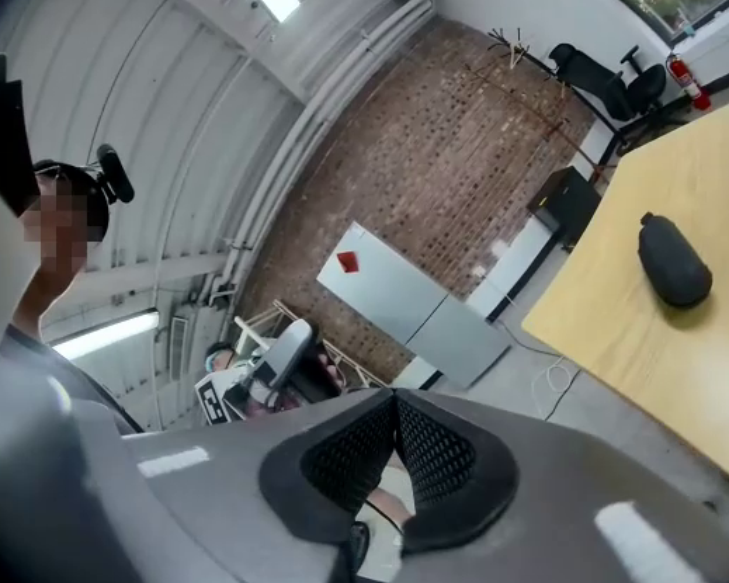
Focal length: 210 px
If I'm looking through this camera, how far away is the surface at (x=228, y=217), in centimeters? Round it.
around 202 centimeters

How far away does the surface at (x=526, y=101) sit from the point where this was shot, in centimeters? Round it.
around 124 centimeters

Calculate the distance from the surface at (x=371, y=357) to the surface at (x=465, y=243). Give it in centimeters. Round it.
around 152 centimeters

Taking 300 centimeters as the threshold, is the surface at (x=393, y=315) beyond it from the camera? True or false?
false

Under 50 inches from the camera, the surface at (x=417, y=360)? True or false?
false

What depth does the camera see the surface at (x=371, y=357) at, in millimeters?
around 2274 millimeters

